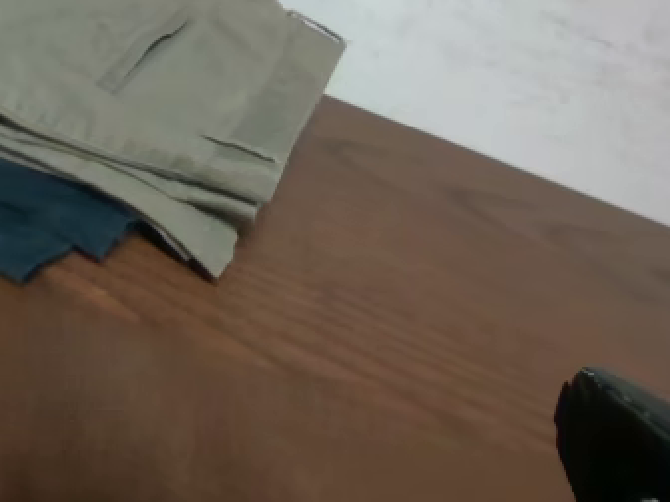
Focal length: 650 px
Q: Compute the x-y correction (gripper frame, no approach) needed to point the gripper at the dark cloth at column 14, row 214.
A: 11.8 cm left, then 8.4 cm down
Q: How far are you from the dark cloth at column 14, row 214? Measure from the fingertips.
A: ~25.1 cm
